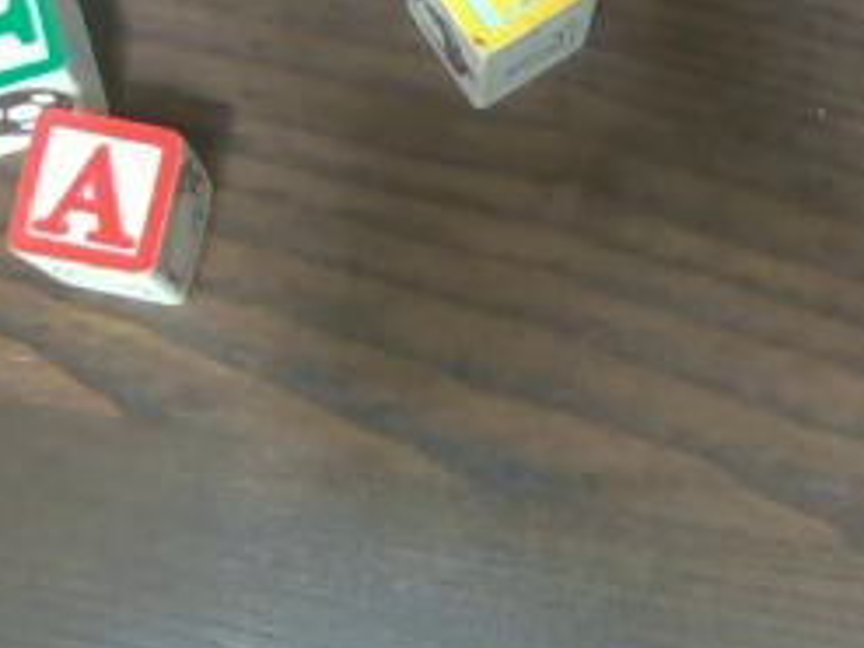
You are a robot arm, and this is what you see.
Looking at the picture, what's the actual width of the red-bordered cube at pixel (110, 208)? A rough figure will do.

0.04 meters

